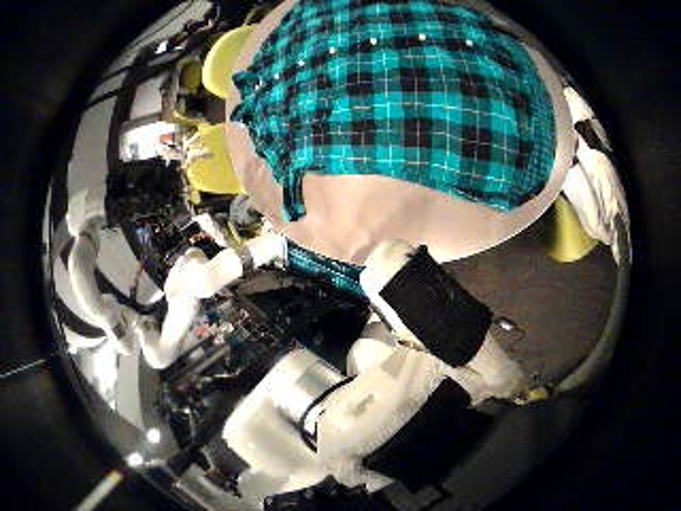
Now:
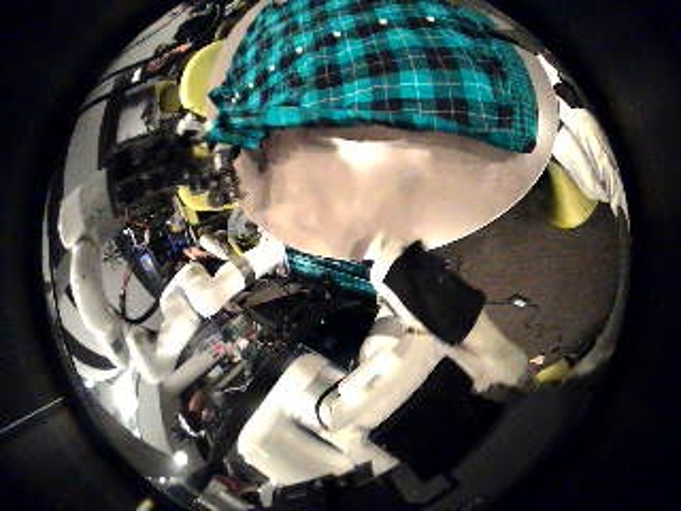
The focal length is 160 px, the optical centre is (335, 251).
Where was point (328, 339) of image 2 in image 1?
[317, 336]
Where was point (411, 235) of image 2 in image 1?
[413, 248]
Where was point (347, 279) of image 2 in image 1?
[343, 281]
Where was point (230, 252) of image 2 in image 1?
[229, 236]
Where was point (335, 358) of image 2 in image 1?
[323, 355]
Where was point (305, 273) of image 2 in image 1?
[302, 269]
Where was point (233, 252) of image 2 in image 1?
[231, 237]
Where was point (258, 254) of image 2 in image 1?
[259, 244]
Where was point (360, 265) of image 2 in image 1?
[358, 268]
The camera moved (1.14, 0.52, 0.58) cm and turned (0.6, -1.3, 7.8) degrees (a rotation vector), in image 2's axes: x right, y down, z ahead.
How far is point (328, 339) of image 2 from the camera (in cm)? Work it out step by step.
Same point in image 1: (317, 336)
Lens distortion: too large to triangulate
Depth by eye ≈ 36.6 cm
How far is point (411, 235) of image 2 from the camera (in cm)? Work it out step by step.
Same point in image 1: (413, 248)
Lens distortion: small
Corrected for the turn = (413, 248) rotated by (-0.6, 1.3, -7.8) degrees = (416, 239)
Shift in x = 416 - 411 = 5 px, too small to triangulate
Depth by eye ≈ 23.7 cm
